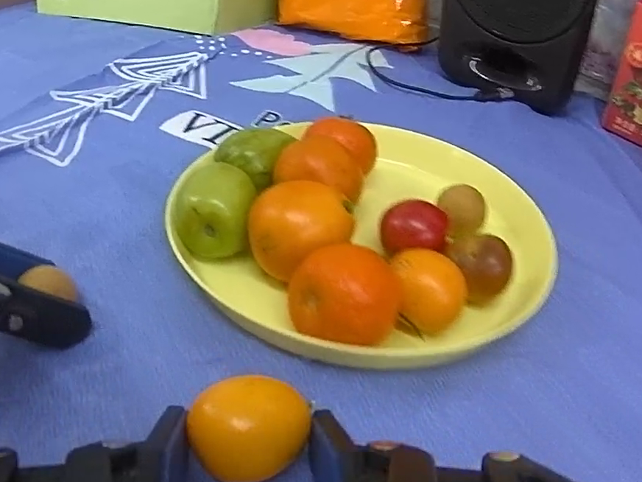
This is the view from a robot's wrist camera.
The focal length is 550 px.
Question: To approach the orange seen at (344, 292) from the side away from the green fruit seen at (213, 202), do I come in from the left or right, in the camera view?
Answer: right

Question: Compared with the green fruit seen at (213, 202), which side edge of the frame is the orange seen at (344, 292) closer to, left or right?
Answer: right

